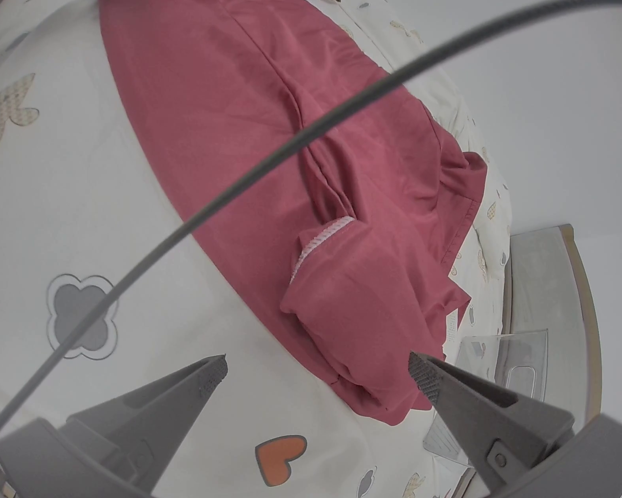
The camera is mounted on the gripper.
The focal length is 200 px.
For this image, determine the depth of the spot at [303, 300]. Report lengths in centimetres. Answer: About 9.8 cm.
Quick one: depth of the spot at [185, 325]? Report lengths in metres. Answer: About 0.093 m.
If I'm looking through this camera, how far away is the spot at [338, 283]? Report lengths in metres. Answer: About 0.098 m.
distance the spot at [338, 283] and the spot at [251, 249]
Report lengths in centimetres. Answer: About 5.1 cm.
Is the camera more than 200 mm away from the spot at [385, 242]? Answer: No.
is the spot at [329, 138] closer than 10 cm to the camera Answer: No.
